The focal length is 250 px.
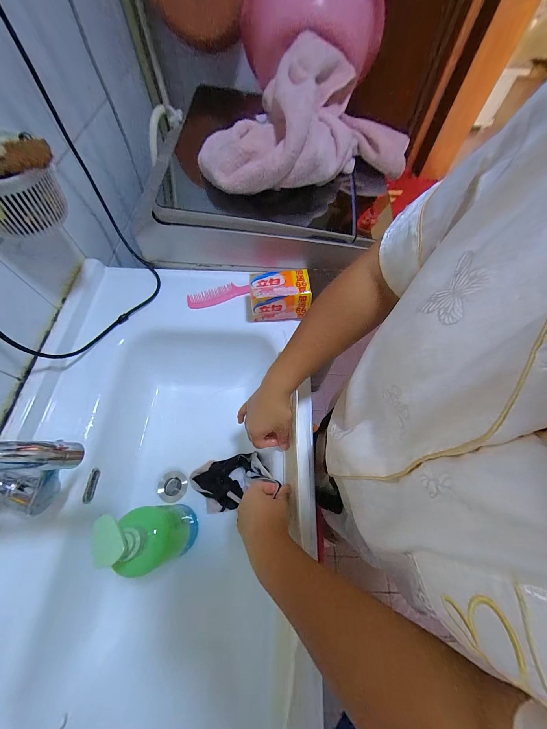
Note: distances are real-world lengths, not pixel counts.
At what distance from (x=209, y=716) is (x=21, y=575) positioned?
1.034 ft

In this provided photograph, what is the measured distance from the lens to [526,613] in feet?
0.414

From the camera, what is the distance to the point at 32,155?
0.307 meters

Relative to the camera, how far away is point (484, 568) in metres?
0.144

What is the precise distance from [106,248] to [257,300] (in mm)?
463

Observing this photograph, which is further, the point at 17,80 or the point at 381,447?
the point at 17,80

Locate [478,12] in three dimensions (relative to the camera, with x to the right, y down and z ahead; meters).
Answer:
(1.249, -2.143, 1.551)

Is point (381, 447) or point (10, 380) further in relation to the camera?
point (10, 380)

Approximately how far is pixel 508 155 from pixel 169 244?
535 millimetres

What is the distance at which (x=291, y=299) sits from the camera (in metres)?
0.481

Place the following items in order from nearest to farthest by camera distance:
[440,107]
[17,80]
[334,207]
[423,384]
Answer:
1. [423,384]
2. [17,80]
3. [334,207]
4. [440,107]

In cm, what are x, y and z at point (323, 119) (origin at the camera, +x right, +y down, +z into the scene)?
(9.7, -47.5, 49.4)

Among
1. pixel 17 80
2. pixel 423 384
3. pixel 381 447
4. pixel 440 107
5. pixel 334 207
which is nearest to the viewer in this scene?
pixel 423 384

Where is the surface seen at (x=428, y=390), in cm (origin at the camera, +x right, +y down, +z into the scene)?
(11.9, 2.0, 19.6)

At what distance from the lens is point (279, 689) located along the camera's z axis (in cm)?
32.4

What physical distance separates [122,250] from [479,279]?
76.2 cm

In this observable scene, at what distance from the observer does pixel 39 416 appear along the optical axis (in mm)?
441

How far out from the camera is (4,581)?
1.155ft

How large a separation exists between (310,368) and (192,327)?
0.309 metres

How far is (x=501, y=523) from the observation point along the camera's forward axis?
0.136 meters

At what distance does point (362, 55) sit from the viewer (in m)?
0.657

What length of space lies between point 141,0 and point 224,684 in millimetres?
1342
